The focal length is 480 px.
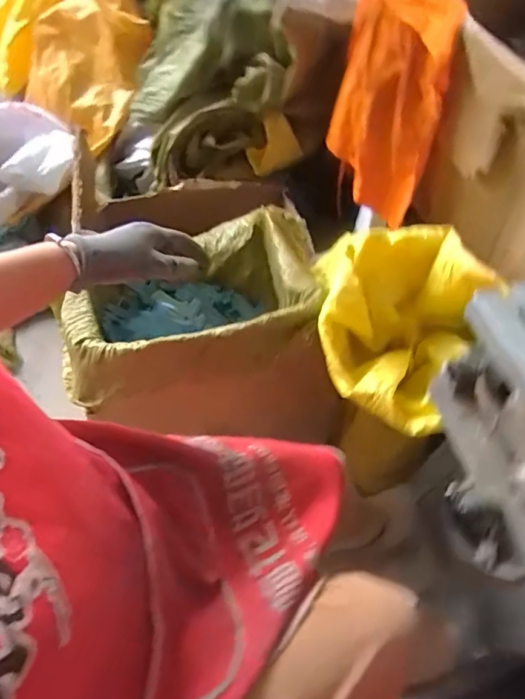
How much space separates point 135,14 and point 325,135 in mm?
678

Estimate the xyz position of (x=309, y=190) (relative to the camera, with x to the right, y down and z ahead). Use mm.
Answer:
(111, -378, 1150)

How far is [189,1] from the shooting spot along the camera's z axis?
114.1 cm

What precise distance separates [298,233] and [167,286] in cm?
34.4

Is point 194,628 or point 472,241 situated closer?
point 194,628

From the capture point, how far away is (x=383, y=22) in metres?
0.77

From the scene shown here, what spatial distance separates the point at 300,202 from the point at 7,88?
102.6 cm

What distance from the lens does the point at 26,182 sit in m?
1.31

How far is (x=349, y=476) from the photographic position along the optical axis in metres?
0.98

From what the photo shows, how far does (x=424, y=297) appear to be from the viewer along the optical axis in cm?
80.7

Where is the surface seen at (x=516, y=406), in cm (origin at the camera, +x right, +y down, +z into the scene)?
(16.2, 3.6, 31.1)

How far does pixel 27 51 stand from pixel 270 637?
5.153ft

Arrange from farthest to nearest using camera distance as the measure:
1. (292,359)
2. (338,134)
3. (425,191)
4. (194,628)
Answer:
(338,134), (425,191), (292,359), (194,628)

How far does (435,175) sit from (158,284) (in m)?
0.62

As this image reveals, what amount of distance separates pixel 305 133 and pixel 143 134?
0.48 metres

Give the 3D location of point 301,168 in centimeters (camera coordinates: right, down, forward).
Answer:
(9.1, -42.5, 113.7)

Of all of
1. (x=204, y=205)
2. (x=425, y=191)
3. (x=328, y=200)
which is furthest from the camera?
(x=204, y=205)

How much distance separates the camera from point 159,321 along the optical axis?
2.921 feet

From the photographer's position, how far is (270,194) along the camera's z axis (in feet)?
3.99

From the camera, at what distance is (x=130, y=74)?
1285 millimetres

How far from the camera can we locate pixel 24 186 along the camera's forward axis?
1320 mm

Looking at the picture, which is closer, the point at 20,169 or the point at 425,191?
the point at 425,191
